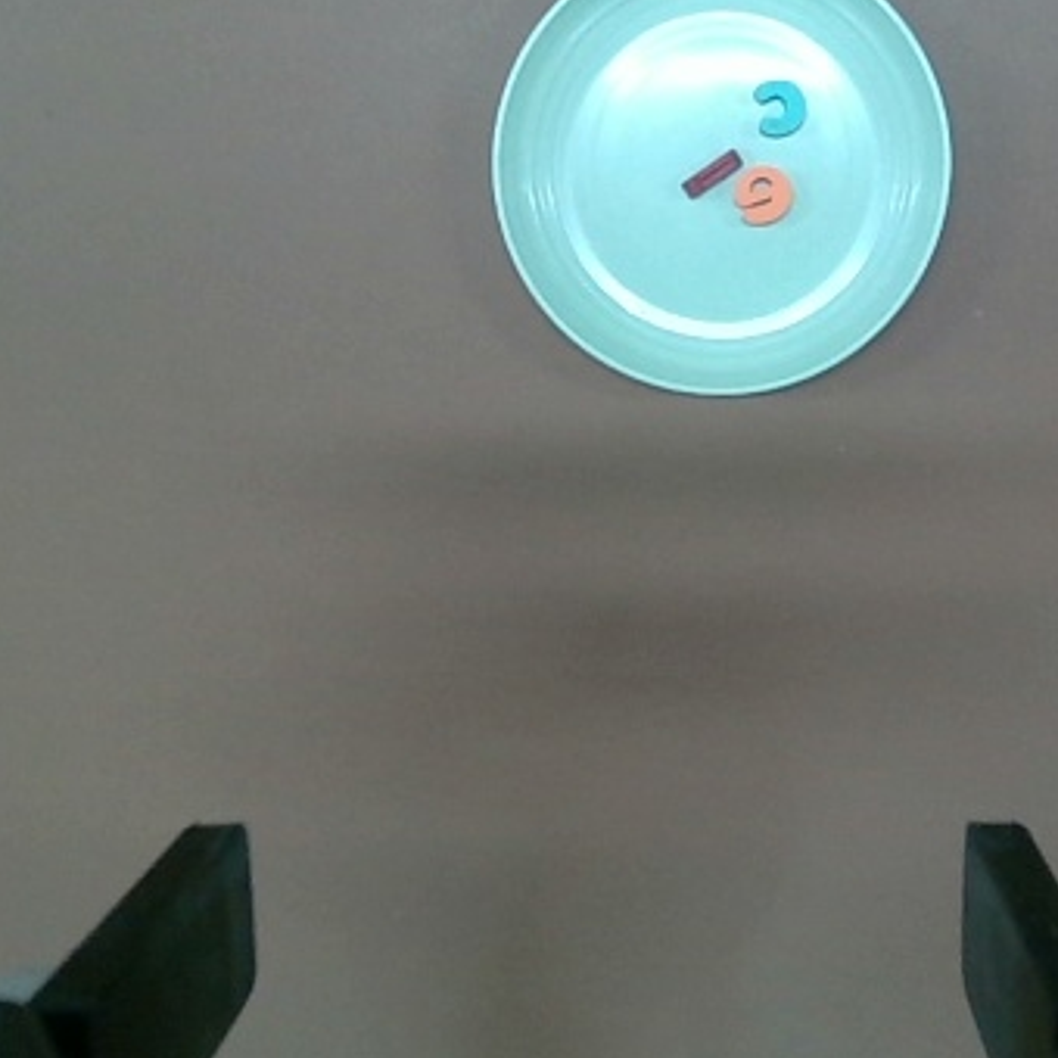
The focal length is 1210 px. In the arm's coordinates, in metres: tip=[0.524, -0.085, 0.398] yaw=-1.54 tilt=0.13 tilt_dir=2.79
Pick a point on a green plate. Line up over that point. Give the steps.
Green plate: at (695, 300)
Where the gripper would land: (706, 354)
Gap right in the image ~ -0.005 m
Gap up in the image ~ 0.023 m
Image right, in the arm's axes = (cos(yaw), sin(yaw)) = (cos(-1.54), sin(-1.54)) = (0.031, -1.000)
Image up, in the arm's axes = (-sin(yaw), cos(yaw)) = (1.000, 0.031)
Move = gap right * image right + gap up * image up = -0.005 * (0.031, -1.000) + 0.023 * (1.000, 0.031) = (0.023, 0.006) m
Goal = tip + move = (0.524, -0.085) + (0.023, 0.006) = (0.547, -0.079) m
Distance to move = sqrt(0.023**2 + 0.006**2) = 0.024 m
Lined up already (within 0.02 m)? 0.024 >= 0.02, so no
